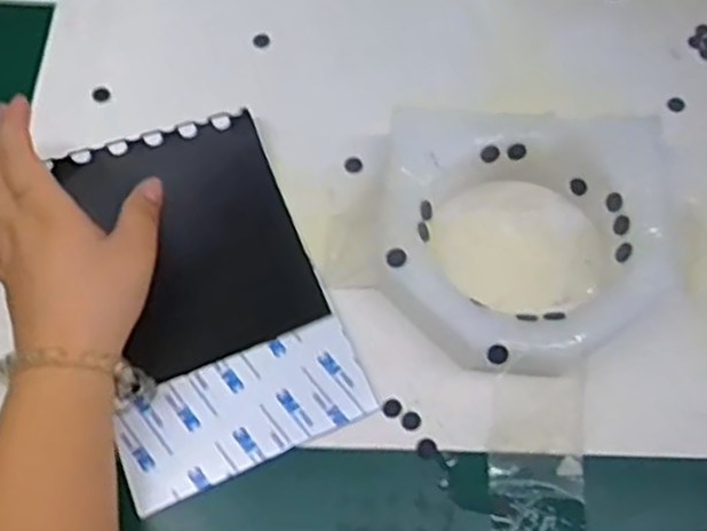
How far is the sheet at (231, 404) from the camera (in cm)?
39.4
